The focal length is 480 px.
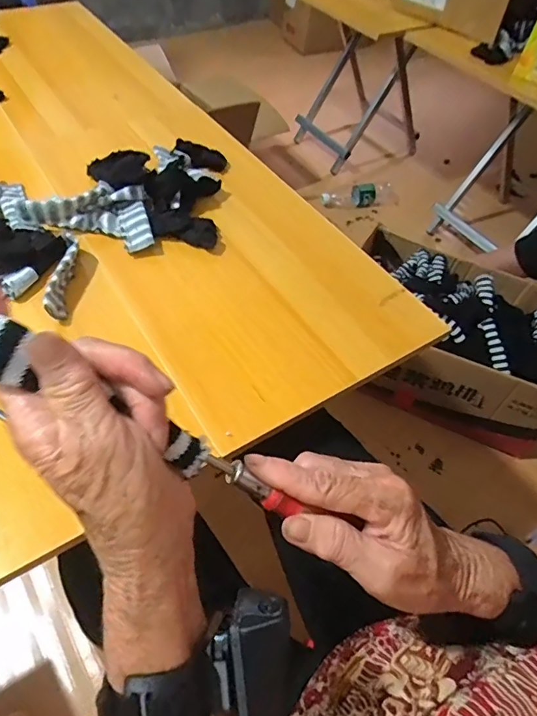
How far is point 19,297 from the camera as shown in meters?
0.510

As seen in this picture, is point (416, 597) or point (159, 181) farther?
point (159, 181)

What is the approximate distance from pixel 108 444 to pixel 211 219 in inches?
18.58

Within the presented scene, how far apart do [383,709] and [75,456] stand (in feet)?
0.850

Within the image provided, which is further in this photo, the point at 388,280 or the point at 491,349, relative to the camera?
the point at 491,349

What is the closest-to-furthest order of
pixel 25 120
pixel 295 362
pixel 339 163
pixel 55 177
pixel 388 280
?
1. pixel 295 362
2. pixel 388 280
3. pixel 55 177
4. pixel 25 120
5. pixel 339 163

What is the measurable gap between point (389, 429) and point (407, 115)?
1.136 metres

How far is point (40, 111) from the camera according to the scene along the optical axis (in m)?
0.769

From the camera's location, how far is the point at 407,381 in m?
0.986

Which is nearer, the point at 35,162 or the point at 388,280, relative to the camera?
the point at 388,280

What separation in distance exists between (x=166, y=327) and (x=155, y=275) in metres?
0.086

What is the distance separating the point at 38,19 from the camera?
0.970m

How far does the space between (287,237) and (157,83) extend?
0.484m

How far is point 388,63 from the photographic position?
1480mm

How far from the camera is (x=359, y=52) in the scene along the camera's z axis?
150.4 cm

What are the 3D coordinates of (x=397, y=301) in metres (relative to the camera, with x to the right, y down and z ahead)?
(0.151, -0.068, 0.567)

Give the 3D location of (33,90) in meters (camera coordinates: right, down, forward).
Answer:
(-0.419, -0.478, 0.813)

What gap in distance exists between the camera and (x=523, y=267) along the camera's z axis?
1.085 m

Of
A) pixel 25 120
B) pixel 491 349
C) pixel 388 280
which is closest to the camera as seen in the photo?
pixel 388 280

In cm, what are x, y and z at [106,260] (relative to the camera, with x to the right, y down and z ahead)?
(-19.4, -11.7, 55.8)

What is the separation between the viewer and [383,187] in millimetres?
1532

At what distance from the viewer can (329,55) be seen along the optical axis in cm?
214.6

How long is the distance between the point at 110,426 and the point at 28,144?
0.684 meters
